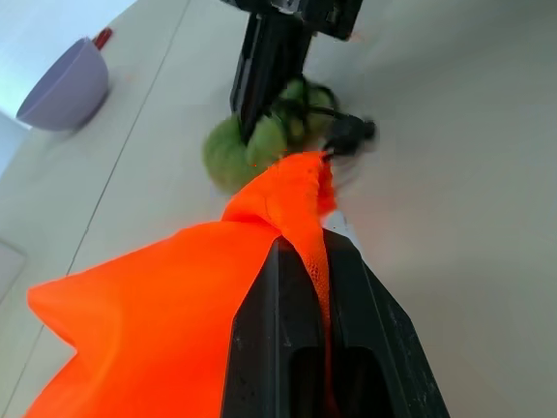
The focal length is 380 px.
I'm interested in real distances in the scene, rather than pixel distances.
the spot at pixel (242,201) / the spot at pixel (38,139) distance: 61.4 centimeters
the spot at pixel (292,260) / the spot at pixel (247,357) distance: 2.2 centimeters
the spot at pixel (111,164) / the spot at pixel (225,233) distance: 27.2 centimeters
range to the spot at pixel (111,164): 35.9 centimeters
